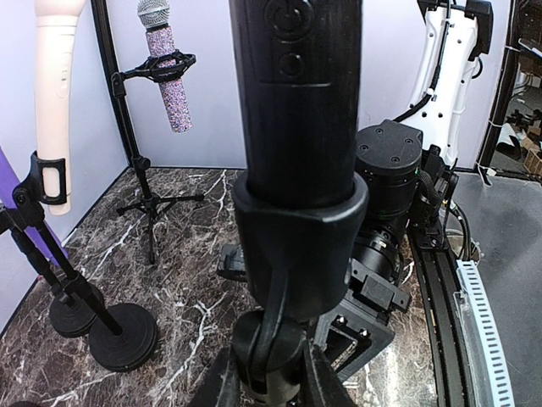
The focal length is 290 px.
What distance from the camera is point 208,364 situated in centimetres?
34.3

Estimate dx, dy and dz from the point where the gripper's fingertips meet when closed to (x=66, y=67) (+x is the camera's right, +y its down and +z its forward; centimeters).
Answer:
(-15.9, -16.3, 8.4)

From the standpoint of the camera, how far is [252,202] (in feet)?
0.27

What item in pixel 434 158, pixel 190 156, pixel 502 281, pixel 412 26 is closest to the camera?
pixel 434 158

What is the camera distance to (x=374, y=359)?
0.33 m

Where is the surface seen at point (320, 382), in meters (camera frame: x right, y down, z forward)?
(0.015, 0.049, 0.068)

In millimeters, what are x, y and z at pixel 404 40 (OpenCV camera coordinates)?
(313, -365, 524)

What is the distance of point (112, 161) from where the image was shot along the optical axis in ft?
2.40

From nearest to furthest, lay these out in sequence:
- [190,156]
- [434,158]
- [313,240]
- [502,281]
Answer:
[313,240], [434,158], [502,281], [190,156]

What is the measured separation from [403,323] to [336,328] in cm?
25.1

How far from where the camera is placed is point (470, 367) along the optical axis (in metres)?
0.29

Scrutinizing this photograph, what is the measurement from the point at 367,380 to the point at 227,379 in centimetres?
32.7

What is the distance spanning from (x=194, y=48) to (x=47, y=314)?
0.65m

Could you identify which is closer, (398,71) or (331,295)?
(331,295)

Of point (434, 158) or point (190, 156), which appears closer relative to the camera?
point (434, 158)

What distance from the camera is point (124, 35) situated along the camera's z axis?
61.1 centimetres

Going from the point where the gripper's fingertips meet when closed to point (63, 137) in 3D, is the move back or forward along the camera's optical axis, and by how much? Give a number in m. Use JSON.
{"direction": "forward", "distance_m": 0.111}

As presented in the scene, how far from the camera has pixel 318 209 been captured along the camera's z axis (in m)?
0.08

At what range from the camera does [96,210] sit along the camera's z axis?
24.48 inches

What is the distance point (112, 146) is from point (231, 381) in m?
0.80

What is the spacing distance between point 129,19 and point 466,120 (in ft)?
2.94

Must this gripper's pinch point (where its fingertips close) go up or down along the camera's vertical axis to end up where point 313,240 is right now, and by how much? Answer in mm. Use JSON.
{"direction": "up", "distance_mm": 44}

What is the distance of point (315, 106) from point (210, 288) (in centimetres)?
42.1

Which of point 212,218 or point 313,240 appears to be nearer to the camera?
point 313,240

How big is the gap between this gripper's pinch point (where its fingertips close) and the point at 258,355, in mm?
19

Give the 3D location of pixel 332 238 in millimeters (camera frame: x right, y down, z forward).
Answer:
(19, 9, 79)

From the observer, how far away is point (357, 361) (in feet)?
0.58
